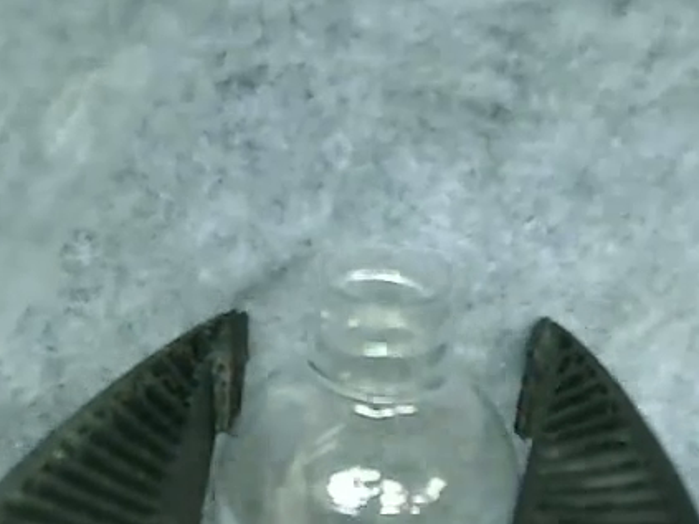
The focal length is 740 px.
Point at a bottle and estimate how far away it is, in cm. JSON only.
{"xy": [369, 473], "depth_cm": 11.2}
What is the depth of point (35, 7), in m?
0.100
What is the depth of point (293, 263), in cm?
11.3
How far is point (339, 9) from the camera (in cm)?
9.9
